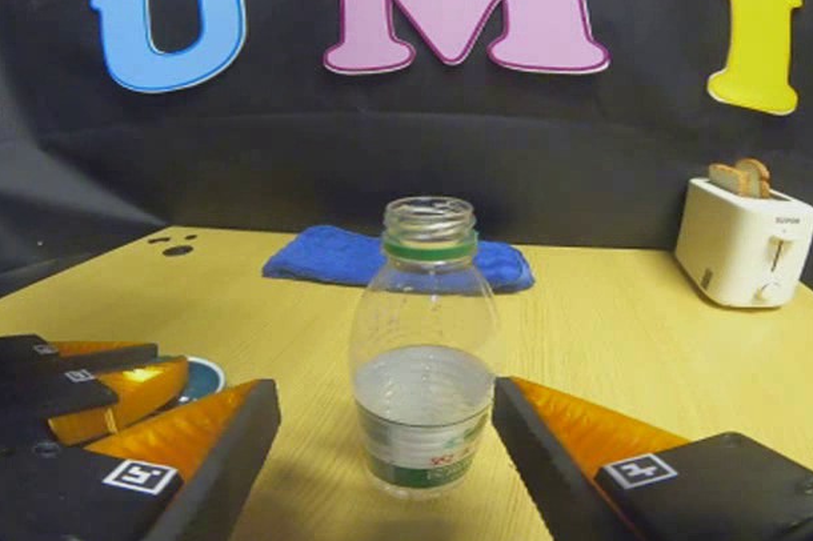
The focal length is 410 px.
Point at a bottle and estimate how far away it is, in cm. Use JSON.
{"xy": [423, 339], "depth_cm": 15.1}
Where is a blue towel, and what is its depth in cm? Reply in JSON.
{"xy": [333, 255], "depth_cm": 53.3}
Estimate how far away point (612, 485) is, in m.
0.06
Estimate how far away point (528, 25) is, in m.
0.40
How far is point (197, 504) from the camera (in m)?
0.07
